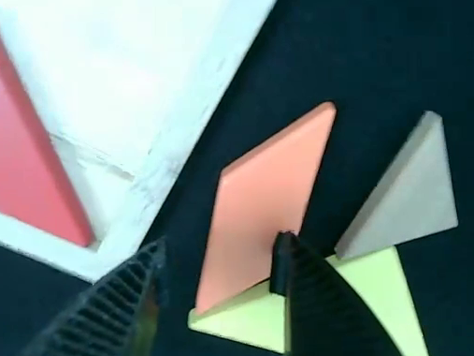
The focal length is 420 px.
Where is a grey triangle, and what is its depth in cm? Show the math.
Position in the image: (404, 191)
Endpoints: (379, 180), (451, 228)
Apparent size = sqrt((451 - 379)**2 + (228 - 180)**2) = 87 px
True size ~ 2.7 cm
Depth = focal length * true size / apparent size = 420 * 2.7 / 87 = 13.0 cm
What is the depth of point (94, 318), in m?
0.10
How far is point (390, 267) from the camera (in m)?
0.14
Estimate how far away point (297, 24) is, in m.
0.11
